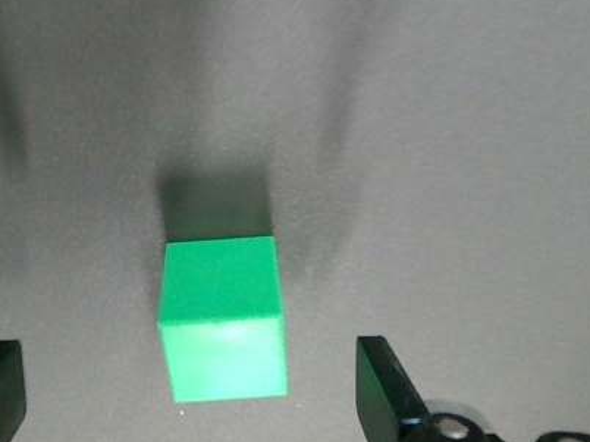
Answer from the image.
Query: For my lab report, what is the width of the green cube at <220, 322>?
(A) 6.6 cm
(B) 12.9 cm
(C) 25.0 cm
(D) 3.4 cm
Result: D
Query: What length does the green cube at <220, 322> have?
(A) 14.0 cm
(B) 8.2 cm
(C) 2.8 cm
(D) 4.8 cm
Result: D
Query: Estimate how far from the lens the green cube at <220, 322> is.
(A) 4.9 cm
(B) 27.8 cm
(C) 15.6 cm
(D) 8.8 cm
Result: C
